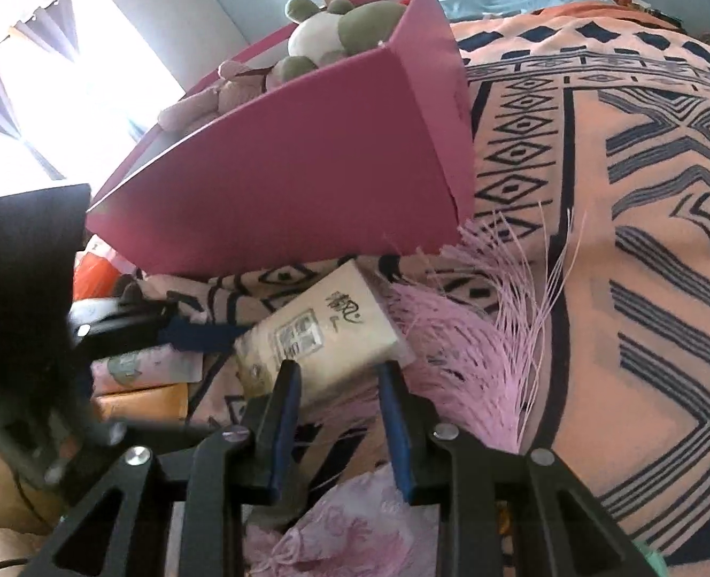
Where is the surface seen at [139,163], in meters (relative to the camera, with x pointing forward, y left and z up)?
(0.262, 0.214, 0.126)

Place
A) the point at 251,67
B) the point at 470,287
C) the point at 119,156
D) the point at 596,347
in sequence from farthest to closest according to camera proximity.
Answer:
the point at 119,156 → the point at 251,67 → the point at 470,287 → the point at 596,347

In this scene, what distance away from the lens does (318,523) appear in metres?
0.09

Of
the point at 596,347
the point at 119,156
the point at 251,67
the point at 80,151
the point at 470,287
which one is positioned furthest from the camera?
the point at 119,156

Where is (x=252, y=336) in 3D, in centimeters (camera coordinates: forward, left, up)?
(14.6, 4.7, -2.2)

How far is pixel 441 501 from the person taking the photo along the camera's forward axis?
0.07 meters

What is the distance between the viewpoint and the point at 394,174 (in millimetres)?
109

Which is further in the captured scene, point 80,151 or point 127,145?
point 127,145

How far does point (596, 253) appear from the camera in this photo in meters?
0.11

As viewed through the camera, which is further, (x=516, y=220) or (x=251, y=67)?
(x=251, y=67)

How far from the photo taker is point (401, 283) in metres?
0.15

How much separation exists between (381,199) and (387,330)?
0.05 metres

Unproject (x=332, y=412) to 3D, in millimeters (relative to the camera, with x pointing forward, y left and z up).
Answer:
(141, 10, -56)

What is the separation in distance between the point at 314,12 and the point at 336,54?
5.6cm

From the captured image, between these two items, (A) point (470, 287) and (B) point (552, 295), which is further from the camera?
(A) point (470, 287)

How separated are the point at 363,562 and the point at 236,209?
0.511ft

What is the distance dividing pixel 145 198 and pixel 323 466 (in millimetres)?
169

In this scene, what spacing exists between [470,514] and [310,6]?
1.087ft

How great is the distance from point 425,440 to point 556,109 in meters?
0.23

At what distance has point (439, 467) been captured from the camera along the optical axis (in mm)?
69

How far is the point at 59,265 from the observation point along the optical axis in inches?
4.49

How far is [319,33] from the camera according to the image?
20.7 centimetres

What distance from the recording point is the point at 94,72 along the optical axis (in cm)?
139.2
